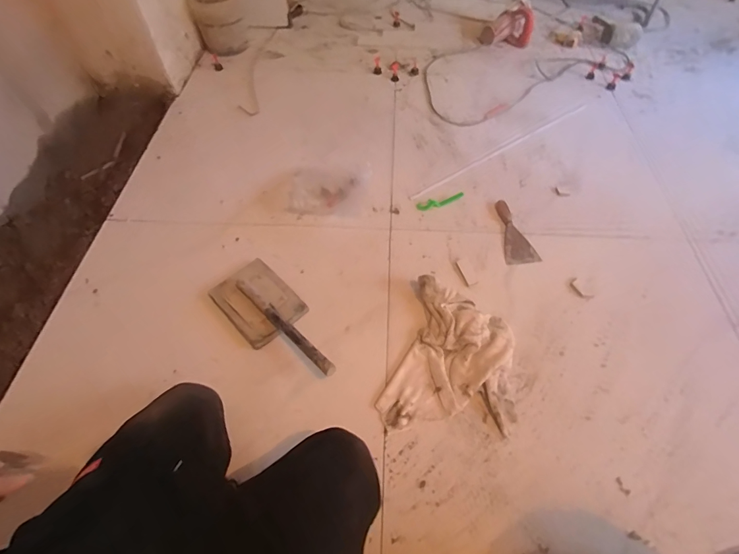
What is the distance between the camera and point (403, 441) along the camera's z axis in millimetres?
773

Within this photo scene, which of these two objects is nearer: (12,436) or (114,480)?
(114,480)

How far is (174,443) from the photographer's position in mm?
609

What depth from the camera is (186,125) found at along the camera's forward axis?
1.291 meters

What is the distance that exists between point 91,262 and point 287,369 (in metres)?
0.590

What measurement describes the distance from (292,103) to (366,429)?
3.617ft

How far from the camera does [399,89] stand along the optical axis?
1422mm

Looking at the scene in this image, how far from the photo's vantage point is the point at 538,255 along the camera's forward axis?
39.36 inches

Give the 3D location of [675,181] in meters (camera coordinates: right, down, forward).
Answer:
(0.857, -0.267, 1.113)

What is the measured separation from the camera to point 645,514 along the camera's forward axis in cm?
69.1

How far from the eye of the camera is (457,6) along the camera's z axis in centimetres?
176.0

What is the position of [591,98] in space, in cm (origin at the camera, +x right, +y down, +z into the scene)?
(75.7, -60.8, 135.5)

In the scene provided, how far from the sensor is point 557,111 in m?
1.313

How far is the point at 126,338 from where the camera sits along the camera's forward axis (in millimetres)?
884

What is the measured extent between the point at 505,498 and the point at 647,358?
16.97 inches

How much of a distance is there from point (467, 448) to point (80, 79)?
1542 mm

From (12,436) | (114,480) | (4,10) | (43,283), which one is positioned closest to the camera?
(114,480)

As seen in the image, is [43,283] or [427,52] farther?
[427,52]

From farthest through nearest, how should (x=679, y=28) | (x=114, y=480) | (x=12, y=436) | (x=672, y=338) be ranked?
(x=679, y=28) → (x=672, y=338) → (x=12, y=436) → (x=114, y=480)

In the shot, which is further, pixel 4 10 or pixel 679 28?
pixel 679 28

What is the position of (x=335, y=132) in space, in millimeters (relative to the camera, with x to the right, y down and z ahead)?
(-109, -459, 1265)

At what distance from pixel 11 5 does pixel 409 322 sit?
4.494 ft

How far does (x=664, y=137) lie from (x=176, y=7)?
165.2 centimetres
